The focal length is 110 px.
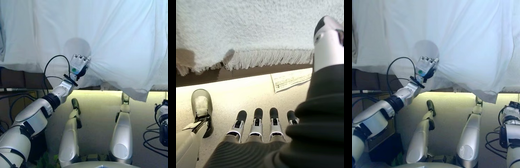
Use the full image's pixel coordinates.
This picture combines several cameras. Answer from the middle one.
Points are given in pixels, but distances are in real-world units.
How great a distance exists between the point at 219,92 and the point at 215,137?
7.84 inches

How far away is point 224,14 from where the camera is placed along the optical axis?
0.600ft

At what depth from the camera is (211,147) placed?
46.8 centimetres

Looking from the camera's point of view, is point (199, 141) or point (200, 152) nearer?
point (199, 141)

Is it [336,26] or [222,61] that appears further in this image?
[222,61]

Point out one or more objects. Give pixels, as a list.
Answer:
- paper [291,78]

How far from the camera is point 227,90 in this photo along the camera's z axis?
0.495 m

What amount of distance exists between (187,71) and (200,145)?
14.17 inches

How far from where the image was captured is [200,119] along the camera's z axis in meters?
0.388

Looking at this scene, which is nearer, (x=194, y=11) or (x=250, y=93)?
(x=194, y=11)

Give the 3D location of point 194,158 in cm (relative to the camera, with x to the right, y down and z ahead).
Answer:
(-15.5, 17.6, 25.8)

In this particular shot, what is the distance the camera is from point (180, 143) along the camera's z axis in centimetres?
22.4

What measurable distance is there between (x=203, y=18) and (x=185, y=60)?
8.3 cm

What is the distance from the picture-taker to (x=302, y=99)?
65.9 cm

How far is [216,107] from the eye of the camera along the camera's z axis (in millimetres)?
480

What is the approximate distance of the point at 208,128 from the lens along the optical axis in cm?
42.5

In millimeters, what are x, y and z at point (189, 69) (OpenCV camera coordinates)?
(-158, -32, 249)

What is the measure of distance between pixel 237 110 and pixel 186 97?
20.8 centimetres
